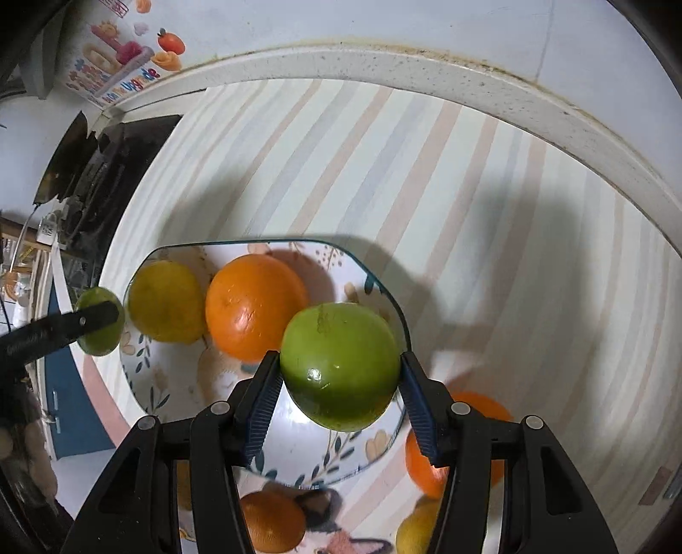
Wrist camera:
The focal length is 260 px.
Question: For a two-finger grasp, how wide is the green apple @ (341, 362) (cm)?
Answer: 4.8cm, roughly.

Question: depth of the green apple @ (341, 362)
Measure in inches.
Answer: It's about 3.5in away.

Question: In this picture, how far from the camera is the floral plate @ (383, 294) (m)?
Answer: Estimated at 0.136m.

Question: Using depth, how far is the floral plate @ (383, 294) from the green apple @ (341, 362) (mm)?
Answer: It's about 56mm.

